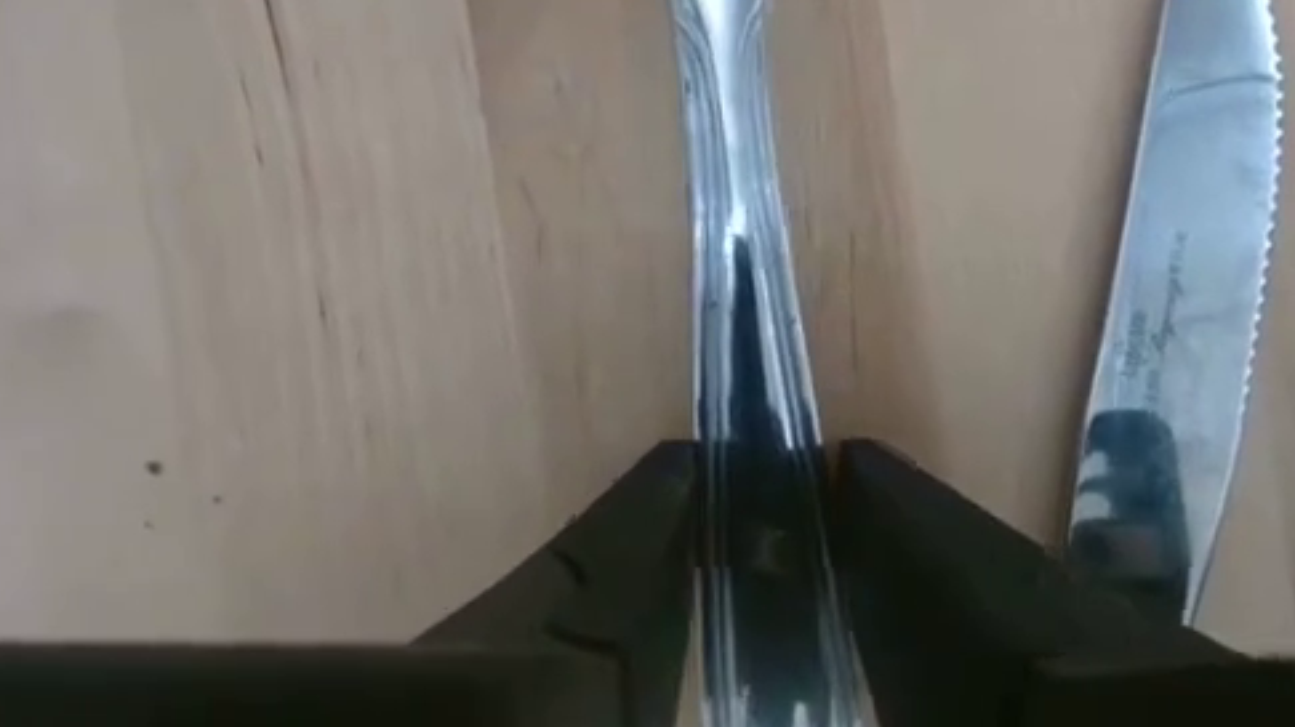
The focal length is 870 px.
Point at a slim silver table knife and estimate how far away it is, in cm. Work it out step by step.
Location: (1168, 400)
Edges: (1121, 258), (1262, 284)
Span in pixels = sqrt((1262 - 1121)^2 + (284 - 258)^2) = 143 px
Real span: about 1.5 cm
Distance from the camera = focal length * real span / span in pixels = 870 * 1.5 / 143 = 9.1 cm
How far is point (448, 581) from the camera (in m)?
0.093
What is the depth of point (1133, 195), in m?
0.088
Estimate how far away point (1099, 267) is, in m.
0.088
